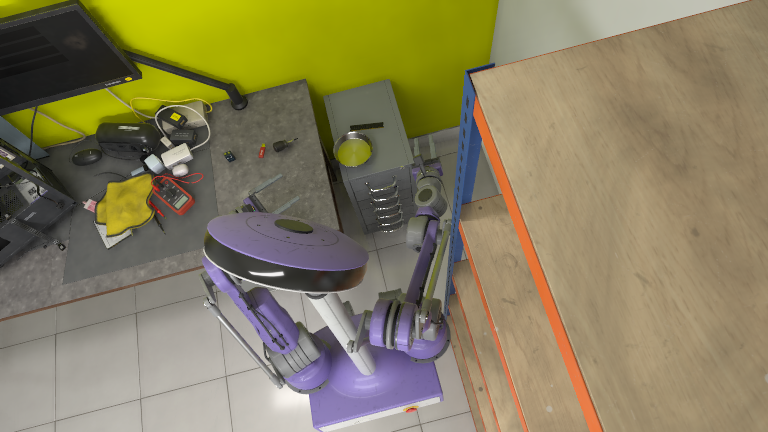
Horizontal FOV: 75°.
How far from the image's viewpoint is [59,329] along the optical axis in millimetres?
2432

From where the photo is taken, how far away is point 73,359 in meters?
2.371

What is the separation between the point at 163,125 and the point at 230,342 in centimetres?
104.8

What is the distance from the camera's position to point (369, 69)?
196.0cm

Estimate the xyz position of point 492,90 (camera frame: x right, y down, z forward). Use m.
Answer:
(0.129, -0.150, 0.595)

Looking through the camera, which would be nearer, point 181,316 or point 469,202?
point 469,202

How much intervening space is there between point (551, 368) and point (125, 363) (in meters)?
2.144

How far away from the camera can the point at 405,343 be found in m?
0.985

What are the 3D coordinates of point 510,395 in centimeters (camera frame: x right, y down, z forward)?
(31.8, 45.1, 125.6)

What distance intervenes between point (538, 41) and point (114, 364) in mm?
2280

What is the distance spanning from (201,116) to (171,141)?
0.505 ft

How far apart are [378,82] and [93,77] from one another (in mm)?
1009

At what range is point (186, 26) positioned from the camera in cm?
156.3

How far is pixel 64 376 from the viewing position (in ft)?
7.695

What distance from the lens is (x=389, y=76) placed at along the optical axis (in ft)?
6.659

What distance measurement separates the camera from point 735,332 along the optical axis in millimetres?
473

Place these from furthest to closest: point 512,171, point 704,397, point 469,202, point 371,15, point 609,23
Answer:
point 371,15, point 609,23, point 469,202, point 512,171, point 704,397

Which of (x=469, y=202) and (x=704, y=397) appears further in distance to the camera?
(x=469, y=202)

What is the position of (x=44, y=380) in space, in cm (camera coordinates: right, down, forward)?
(-159.6, 77.3, 234.8)

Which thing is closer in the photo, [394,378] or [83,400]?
[394,378]

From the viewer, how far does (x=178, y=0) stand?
1471mm

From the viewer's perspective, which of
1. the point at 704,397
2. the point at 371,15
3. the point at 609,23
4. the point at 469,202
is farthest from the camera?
the point at 371,15

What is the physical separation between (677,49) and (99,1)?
1473 millimetres
